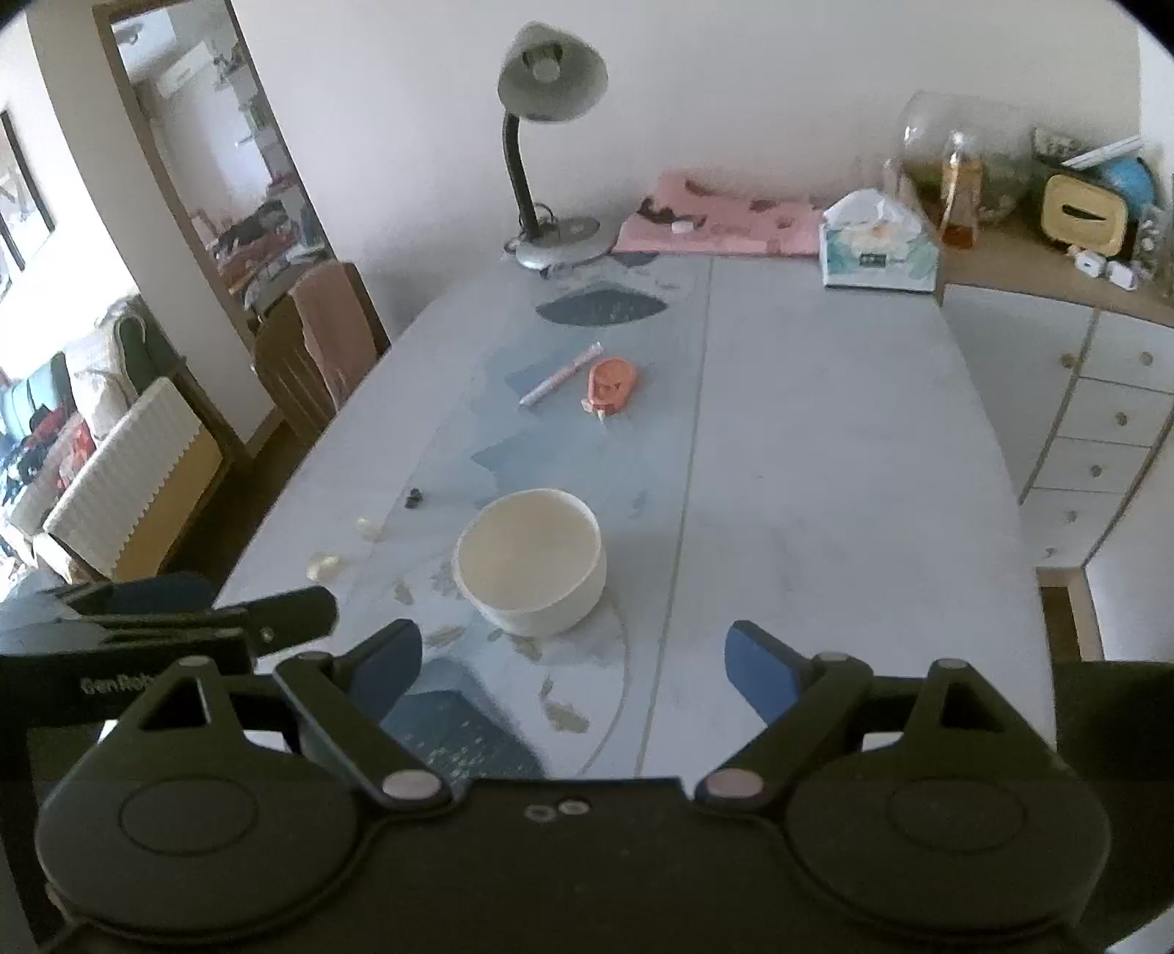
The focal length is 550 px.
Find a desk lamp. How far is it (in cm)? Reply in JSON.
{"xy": [550, 92], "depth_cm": 57.5}
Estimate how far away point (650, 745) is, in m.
0.339
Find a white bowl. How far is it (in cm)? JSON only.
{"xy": [529, 561], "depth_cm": 43.9}
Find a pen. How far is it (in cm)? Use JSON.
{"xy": [562, 374], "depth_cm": 61.9}
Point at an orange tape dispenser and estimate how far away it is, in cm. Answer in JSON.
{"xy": [613, 381], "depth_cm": 57.9}
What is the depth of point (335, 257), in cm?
122.0
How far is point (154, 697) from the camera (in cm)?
6.5
